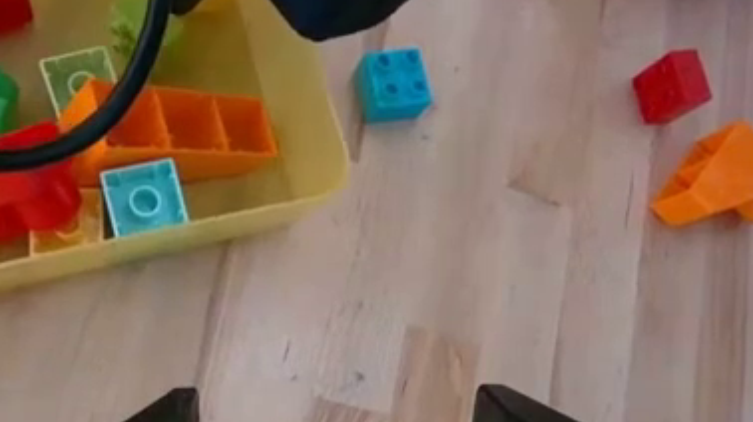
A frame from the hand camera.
What's the sideways correction so the jaws line up with the small blue block located at (x=391, y=82)?
A. left 45 mm
B. right 45 mm
=> B
which way to nudge the arm for the little red block located at (x=670, y=86), left or right
A. left
B. right
=> B
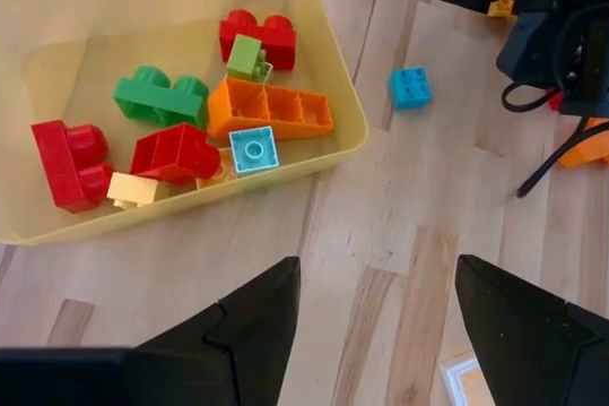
What's the sideways correction so the jaws line up with the yellow bin located at (x=66, y=44)?
A. right 253 mm
B. left 253 mm
=> B
which way to nudge the arm for the little red block located at (x=72, y=147), left or right
A. right
B. left
=> B
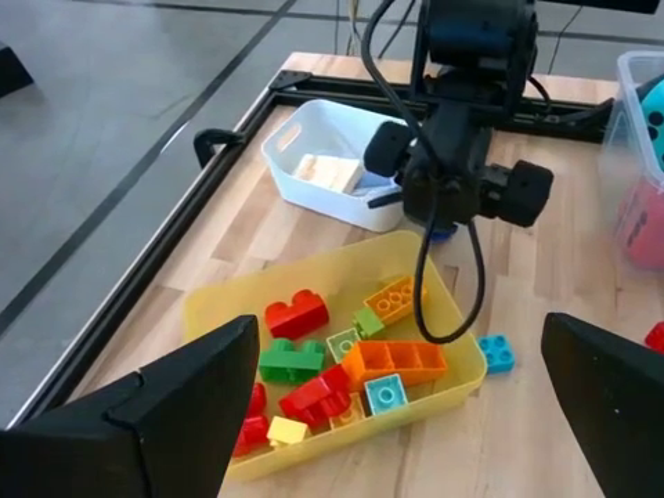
What's the sideways correction so the jaws line up with the yellow bin located at (x=346, y=274)?
A. left 31 mm
B. right 31 mm
=> A
